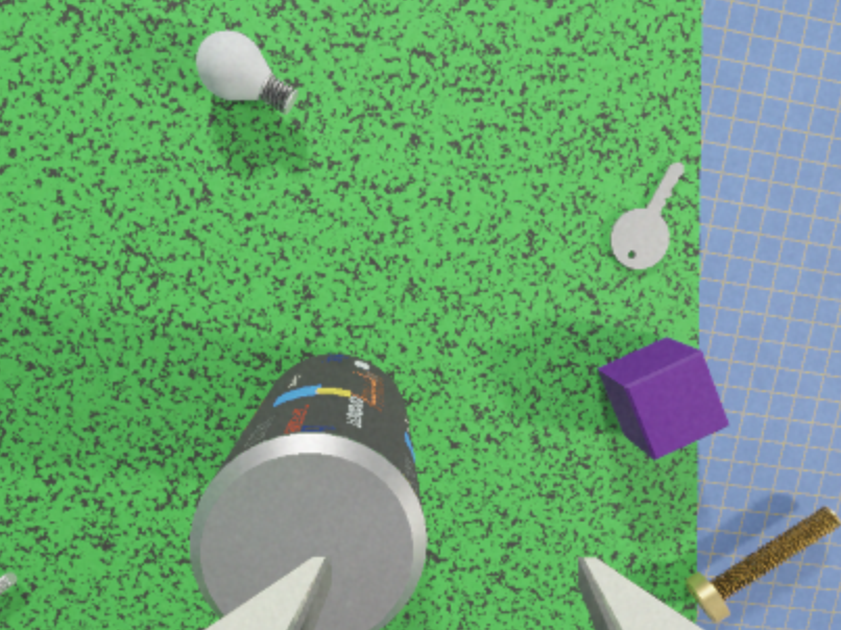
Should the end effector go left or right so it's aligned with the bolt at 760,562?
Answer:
Right
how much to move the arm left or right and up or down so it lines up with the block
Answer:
Right by 3.5 in, up by 0.4 in
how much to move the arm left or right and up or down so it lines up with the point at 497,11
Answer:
Right by 0.7 in, up by 6.8 in
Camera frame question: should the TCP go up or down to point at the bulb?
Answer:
Up
